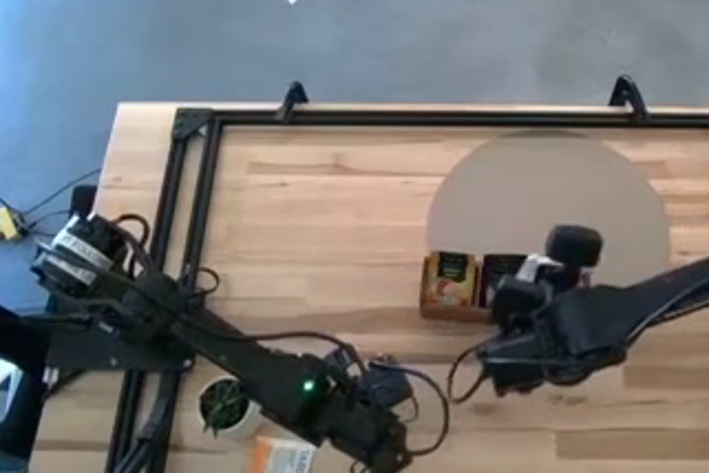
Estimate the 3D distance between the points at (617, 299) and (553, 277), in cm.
16.4
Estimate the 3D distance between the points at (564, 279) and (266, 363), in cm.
35.5
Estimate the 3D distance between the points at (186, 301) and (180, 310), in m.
0.010
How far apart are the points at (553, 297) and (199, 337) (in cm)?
38.5
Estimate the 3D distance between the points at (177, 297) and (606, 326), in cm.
41.4
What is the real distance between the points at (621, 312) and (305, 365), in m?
0.334
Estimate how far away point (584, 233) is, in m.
0.831
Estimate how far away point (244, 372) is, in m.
0.715
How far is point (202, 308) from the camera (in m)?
0.688
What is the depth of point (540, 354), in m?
0.742
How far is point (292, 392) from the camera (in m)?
0.739
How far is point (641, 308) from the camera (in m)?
0.683
